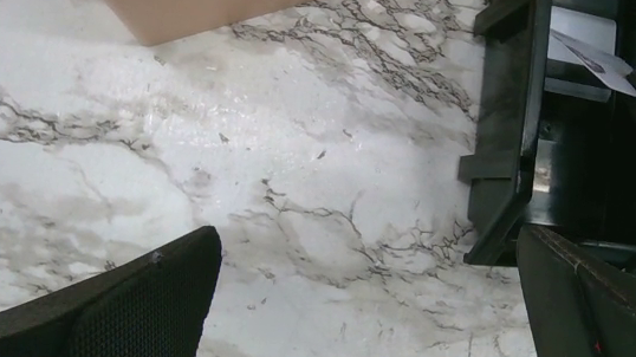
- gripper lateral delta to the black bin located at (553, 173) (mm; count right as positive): +114
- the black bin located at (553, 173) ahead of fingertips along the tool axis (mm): 134
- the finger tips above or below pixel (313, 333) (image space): above
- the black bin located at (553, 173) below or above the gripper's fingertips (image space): above
